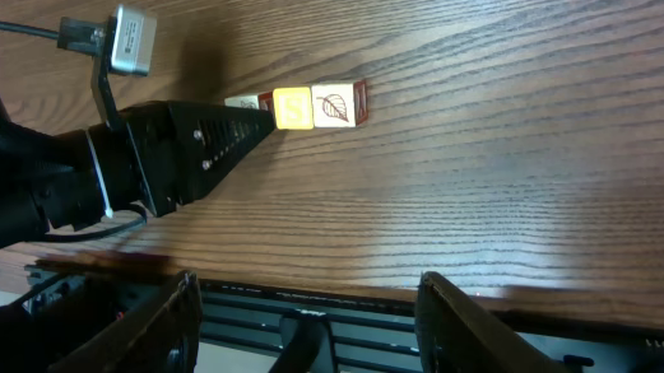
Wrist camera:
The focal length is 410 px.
The width of the yellow block at <291, 98> is 1.1 inches.
In camera coordinates, the yellow block at <291, 98> has a depth of 11.6 inches.
Seen from the camera, the leaf drawing at <333, 106> lies at a depth of 11.1 inches.
